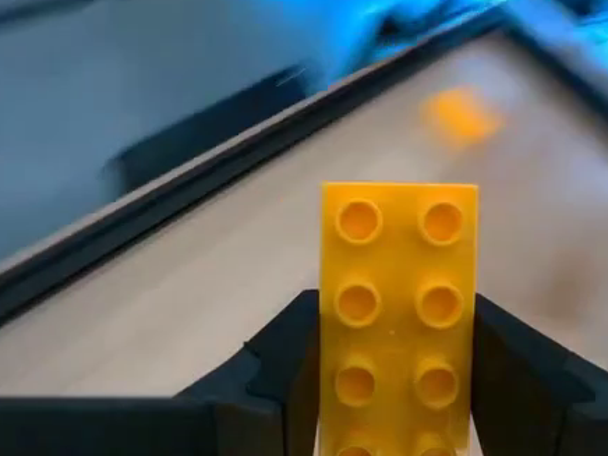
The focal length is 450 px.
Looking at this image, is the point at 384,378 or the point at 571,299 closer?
the point at 384,378

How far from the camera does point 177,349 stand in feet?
0.966

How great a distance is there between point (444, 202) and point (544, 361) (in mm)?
35

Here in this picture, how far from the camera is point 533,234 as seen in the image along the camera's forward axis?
1.333 feet

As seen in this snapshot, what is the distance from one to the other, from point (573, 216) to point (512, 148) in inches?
3.72

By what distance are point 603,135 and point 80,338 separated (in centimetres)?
57.2

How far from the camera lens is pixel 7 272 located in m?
0.282

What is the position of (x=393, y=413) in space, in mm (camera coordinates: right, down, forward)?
(18, 38, 90)

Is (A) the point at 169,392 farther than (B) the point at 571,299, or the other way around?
(B) the point at 571,299

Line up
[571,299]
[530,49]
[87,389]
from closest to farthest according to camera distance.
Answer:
[87,389], [571,299], [530,49]

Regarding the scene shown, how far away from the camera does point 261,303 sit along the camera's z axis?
32.2 cm

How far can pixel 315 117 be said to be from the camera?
0.394 meters

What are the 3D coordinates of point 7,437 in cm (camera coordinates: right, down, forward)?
(-2.3, 1.7, 3.8)

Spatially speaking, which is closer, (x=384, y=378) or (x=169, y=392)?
(x=384, y=378)

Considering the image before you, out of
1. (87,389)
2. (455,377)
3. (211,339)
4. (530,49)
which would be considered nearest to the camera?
(455,377)

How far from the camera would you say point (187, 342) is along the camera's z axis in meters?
0.298

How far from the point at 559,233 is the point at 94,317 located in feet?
1.316

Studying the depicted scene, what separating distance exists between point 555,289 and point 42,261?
39.6cm

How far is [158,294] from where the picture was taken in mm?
309

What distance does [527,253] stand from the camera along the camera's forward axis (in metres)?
0.395

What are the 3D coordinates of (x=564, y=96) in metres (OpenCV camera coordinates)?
(0.324, -0.164, 0.530)

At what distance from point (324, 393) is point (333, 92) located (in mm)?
354

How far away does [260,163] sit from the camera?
0.375 metres
